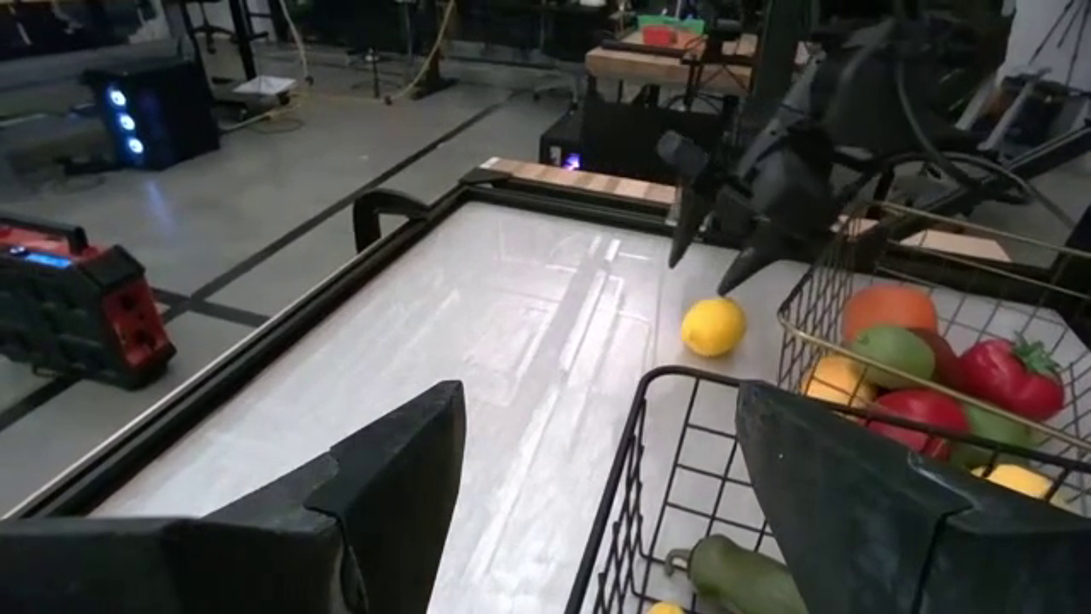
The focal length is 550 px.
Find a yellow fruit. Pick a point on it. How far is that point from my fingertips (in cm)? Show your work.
Where the fingertips would meet: pixel (602, 408), depth: about 11.0 cm
Yellow fruit: pixel (713, 324), depth: about 49.1 cm
Forward = object depth - fingertip depth = 49.1 - 11.0 = 38.1 cm
Right of the fingertips: about 13.4 cm
Down from the fingertips: about -0.8 cm
Straight-line distance = sqrt(forward^2 + right^2 + down^2) = sqrt(38.1^2 + 13.4^2 + (-0.8)^2) = 40.4 cm
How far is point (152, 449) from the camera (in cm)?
37.9
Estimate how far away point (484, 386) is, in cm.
45.9
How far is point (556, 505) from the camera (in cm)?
36.6
